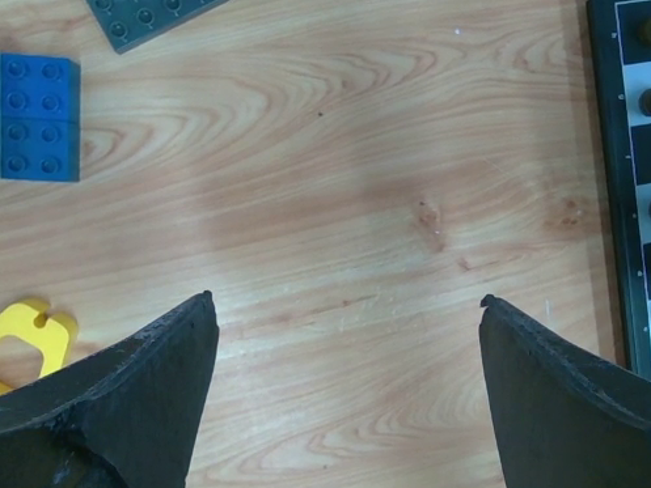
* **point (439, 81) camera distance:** 33cm.
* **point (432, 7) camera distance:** 33cm.
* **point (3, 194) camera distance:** 32cm.
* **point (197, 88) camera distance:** 32cm.
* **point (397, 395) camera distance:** 35cm.
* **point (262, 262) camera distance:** 33cm.
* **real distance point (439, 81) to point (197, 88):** 14cm.
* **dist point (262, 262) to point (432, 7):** 18cm.
